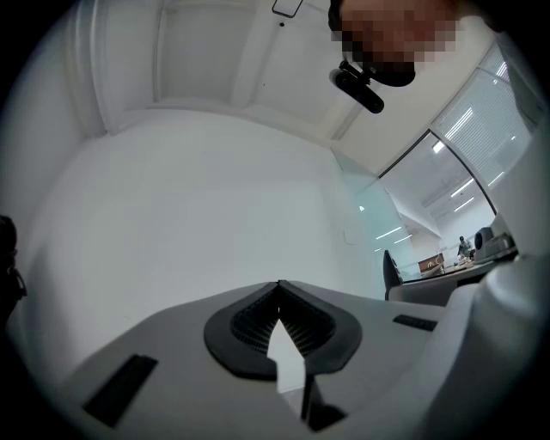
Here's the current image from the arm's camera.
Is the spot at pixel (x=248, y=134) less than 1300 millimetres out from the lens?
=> yes
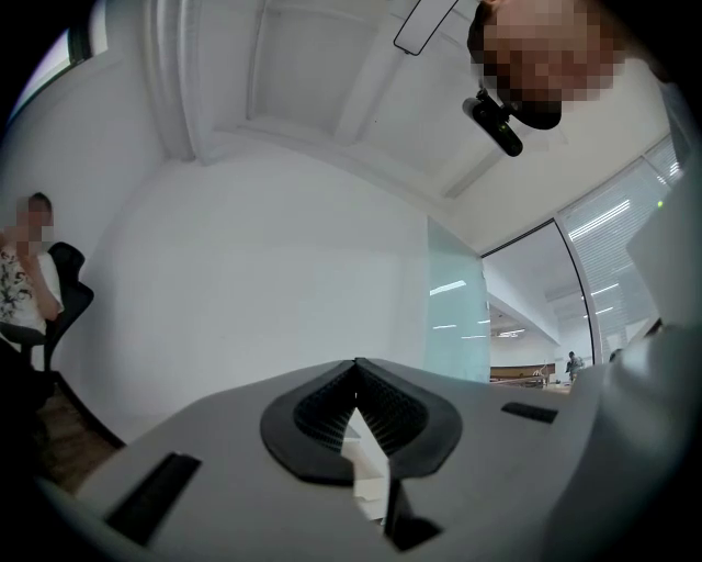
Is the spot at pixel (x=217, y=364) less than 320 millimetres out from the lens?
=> no
